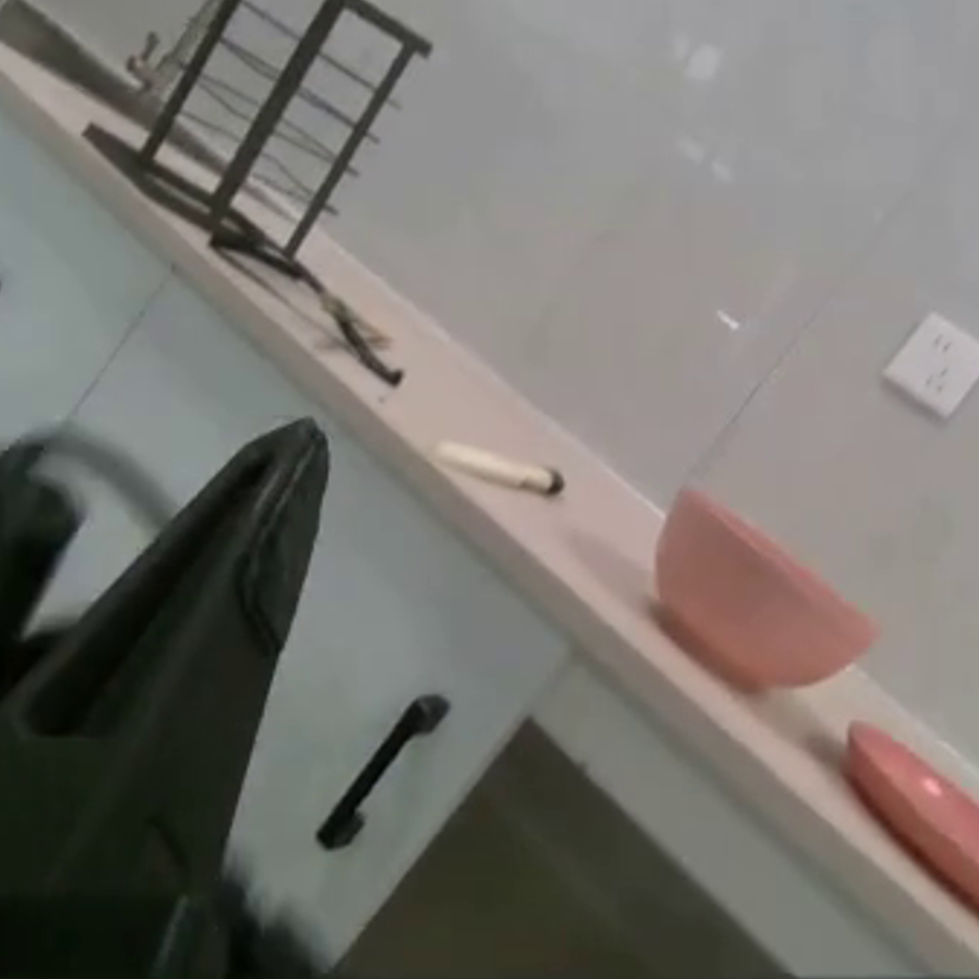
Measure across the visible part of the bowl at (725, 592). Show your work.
Physical size ≈ 12.8 cm
Edges: (660, 541), (831, 676)
Size in pixels = √((831 − 660)² + (676 − 541)²) = 218 px
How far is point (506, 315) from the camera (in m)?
1.259
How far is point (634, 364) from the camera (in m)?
1.166
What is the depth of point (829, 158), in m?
1.098
